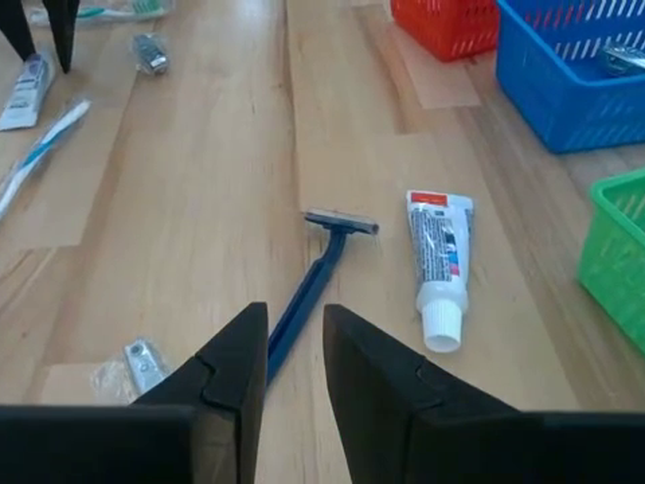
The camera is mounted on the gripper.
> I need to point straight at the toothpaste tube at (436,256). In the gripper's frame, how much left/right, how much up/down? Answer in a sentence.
The alignment correction needed for the toothpaste tube at (436,256) in the gripper's frame is 0.075m right and 0.025m down.
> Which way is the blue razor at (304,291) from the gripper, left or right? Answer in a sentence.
Measured against the claw, the blue razor at (304,291) lies right.
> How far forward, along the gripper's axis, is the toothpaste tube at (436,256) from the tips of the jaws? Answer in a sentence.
The fingertips would draw level with the toothpaste tube at (436,256) after a forward move of 0.104m.
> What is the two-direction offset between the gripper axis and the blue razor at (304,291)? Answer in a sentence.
The alignment correction needed for the blue razor at (304,291) in the end effector's frame is 0.011m right and 0.047m down.
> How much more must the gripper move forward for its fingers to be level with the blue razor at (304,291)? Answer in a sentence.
Counting only the direction the gripper points, the blue razor at (304,291) is ahead of the jaw tips by 0.110m.
